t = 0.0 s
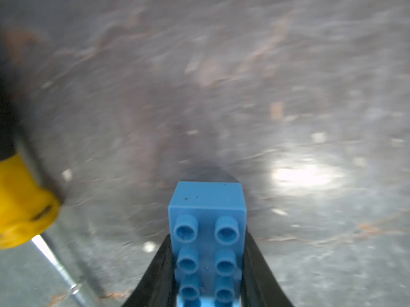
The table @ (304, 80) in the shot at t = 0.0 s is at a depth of 7 cm.
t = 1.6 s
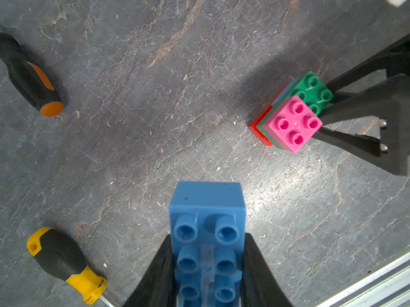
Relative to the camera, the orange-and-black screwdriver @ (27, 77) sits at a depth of 18 cm.
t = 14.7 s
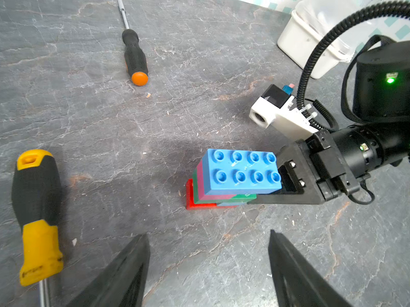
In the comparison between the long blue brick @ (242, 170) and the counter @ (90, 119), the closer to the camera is the long blue brick.
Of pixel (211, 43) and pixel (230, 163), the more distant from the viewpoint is pixel (211, 43).
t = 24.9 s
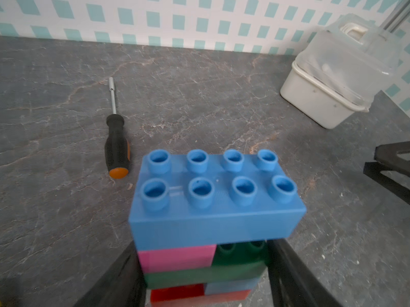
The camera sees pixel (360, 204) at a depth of 29 cm.
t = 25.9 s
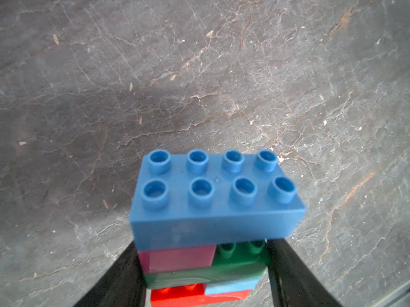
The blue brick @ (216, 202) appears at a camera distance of 6 cm.
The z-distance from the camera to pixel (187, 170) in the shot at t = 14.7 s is 23 cm.
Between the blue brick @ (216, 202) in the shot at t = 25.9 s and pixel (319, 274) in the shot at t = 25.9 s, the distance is 21 cm.
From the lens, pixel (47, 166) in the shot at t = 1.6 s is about 22 cm away.
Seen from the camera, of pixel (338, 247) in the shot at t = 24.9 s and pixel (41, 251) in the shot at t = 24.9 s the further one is pixel (338, 247) in the shot at t = 24.9 s.
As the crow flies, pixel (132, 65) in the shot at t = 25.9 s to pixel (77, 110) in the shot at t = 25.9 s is 5 cm.
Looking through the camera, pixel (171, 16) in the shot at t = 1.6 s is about 20 cm away.
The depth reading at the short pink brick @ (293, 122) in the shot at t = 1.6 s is 14 cm.
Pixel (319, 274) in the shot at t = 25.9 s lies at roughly 20 cm from the camera.
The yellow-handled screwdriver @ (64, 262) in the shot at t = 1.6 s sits 20 cm from the camera.
